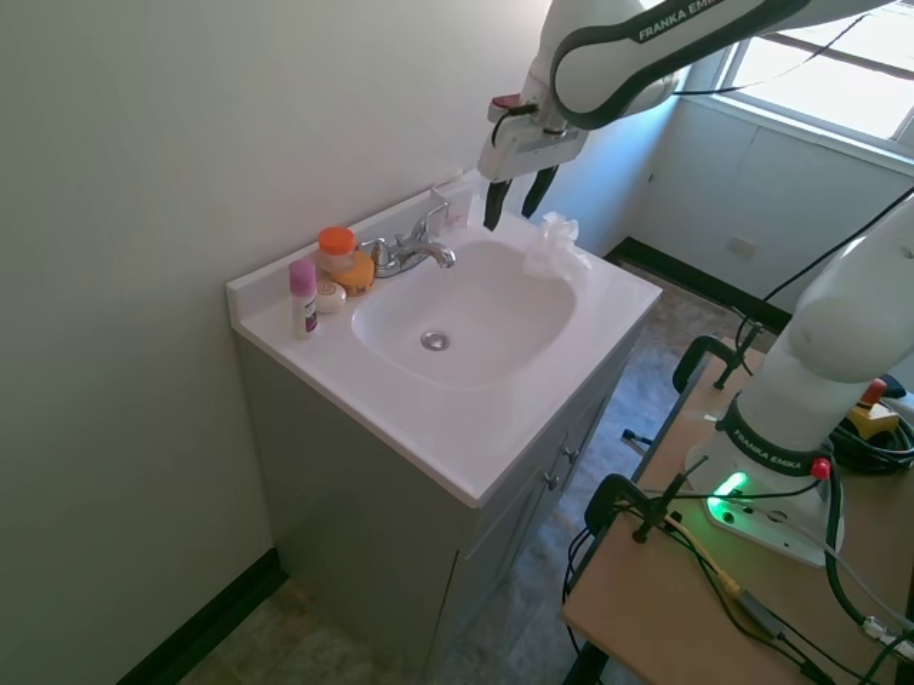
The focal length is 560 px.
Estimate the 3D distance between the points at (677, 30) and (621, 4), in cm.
14.1
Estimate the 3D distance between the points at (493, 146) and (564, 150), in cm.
14.8
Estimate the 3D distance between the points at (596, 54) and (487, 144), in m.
0.200
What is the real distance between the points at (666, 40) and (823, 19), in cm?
13.7
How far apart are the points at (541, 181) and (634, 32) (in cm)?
32.9
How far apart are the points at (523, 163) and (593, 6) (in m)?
0.204
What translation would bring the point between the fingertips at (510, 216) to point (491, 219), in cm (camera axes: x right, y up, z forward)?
-3.2, -1.3, -3.7
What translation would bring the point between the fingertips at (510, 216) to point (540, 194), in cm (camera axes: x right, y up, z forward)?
4.7, 3.3, -0.5
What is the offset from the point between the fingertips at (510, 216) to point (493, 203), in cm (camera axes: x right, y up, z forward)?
-3.1, 0.6, -5.8
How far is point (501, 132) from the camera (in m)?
0.728
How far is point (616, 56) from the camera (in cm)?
56.9
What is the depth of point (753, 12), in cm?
49.8
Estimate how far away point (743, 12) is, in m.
0.502
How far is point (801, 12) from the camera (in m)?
0.498
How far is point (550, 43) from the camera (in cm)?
68.7
